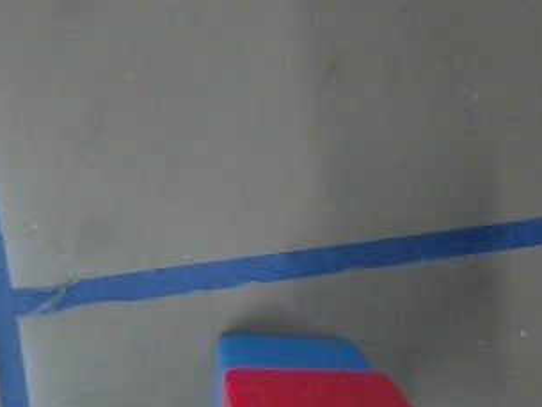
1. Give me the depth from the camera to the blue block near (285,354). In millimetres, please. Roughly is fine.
273 millimetres
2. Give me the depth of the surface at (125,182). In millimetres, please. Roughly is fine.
277 millimetres
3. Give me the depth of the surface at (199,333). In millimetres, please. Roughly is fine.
288 millimetres
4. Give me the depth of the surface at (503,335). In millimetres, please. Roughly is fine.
301 millimetres
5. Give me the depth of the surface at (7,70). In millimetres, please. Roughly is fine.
267 millimetres
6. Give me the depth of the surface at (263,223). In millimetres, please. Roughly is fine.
285 millimetres
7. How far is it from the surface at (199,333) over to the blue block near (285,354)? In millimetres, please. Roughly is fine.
33 millimetres
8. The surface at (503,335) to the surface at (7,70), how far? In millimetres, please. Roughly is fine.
195 millimetres
